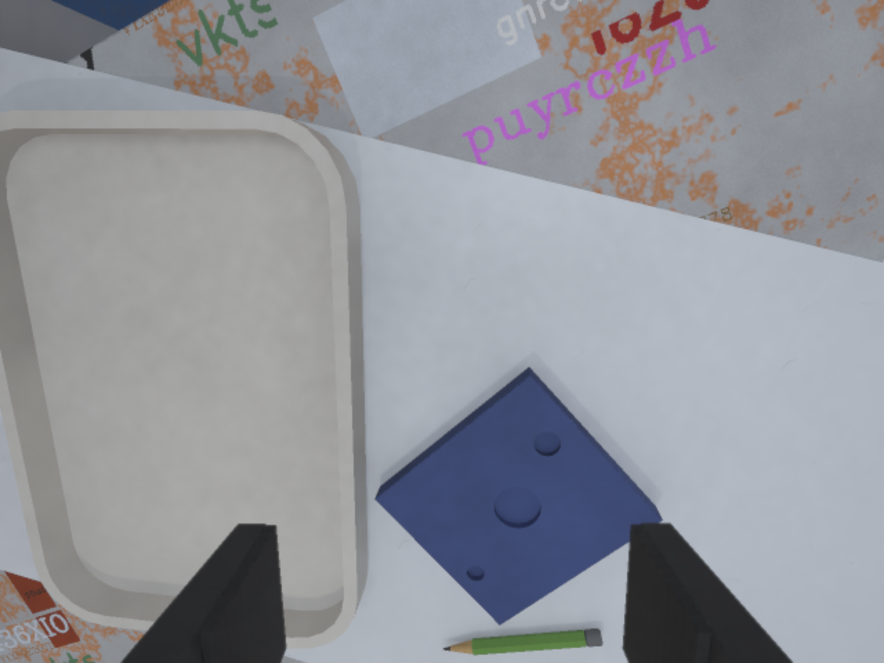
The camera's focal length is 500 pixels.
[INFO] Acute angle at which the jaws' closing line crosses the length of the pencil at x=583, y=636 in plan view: 12 degrees
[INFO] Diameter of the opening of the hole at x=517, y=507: 24 mm
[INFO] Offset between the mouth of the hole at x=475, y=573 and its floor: 4 mm
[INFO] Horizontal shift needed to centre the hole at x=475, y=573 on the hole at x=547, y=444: 86 mm
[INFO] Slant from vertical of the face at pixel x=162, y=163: 90 degrees
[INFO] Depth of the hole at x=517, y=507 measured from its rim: 4 mm
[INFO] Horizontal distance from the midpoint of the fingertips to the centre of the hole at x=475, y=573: 135 mm
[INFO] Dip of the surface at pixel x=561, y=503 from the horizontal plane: 0 degrees
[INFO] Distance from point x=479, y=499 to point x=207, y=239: 192 mm
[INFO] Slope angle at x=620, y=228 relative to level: 0 degrees
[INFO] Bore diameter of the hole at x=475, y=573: 9 mm
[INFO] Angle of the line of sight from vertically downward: 16 degrees
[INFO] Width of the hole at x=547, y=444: 13 mm
